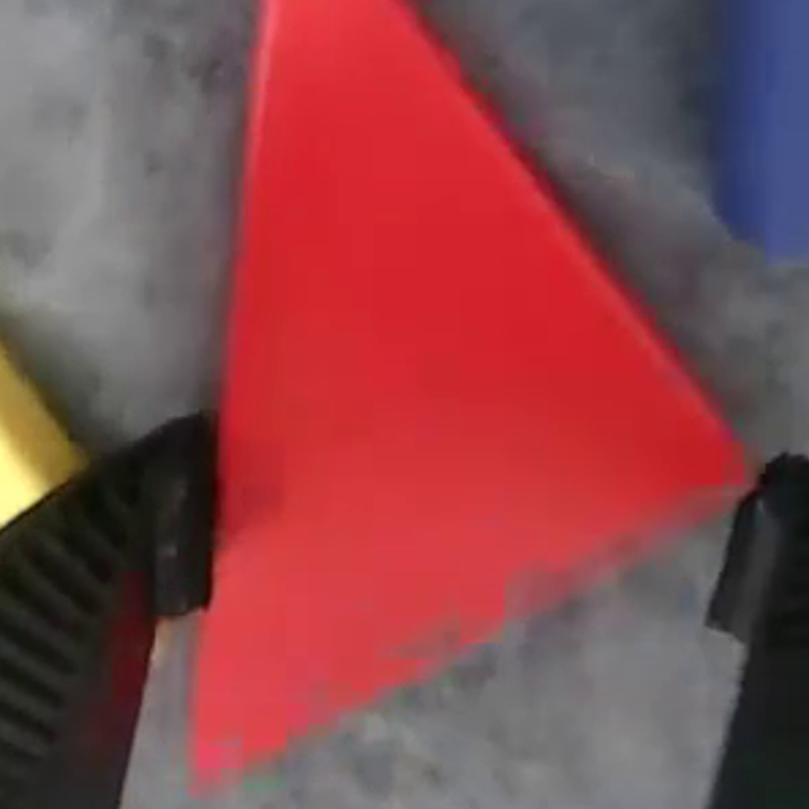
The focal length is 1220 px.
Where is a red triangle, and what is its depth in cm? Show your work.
Pixel: (458, 423)
Endpoints: (229, 320), (676, 360)
Span in pixels = √((676 − 229)² + (360 − 320)²) = 449 px
Physical span ≈ 4.1 cm
Depth = focal length × physical span / span in pixels = 1220 × 4.1 / 449 = 11.1 cm
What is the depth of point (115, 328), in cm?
11.7
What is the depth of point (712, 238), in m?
0.112
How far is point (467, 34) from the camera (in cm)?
10.5
